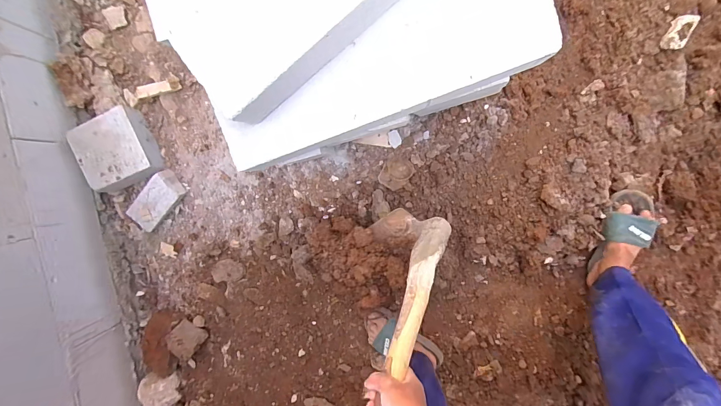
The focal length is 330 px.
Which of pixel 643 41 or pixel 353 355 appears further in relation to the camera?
pixel 353 355

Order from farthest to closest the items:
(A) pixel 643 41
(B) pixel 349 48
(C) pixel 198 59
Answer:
(A) pixel 643 41, (B) pixel 349 48, (C) pixel 198 59

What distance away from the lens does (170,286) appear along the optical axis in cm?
114.6

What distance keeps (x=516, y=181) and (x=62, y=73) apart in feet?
4.487

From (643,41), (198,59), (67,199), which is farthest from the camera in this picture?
(67,199)

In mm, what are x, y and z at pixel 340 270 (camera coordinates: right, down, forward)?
(-51, 168, 814)

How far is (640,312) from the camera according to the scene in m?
0.697

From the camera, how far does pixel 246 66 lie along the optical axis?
49.8 cm

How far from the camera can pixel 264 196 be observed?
101.6 centimetres

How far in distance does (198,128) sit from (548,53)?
96.7 cm

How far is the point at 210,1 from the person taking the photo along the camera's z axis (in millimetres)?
489

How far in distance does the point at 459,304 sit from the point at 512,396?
0.336 metres

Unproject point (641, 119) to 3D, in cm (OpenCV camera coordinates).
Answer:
(67.2, -20.0, 78.1)

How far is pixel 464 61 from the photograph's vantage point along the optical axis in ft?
1.793

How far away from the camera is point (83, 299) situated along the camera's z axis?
3.316ft

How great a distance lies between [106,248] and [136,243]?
0.085 m

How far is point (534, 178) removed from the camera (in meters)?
0.863

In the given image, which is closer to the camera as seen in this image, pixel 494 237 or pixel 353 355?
pixel 494 237

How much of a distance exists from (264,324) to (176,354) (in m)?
0.344

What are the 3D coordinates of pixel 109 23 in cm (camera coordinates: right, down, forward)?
(-80.2, -57.4, 104.4)

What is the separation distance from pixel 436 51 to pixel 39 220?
111.5 cm

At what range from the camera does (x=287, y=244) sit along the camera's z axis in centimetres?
101.8

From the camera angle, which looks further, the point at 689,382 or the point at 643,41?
the point at 643,41
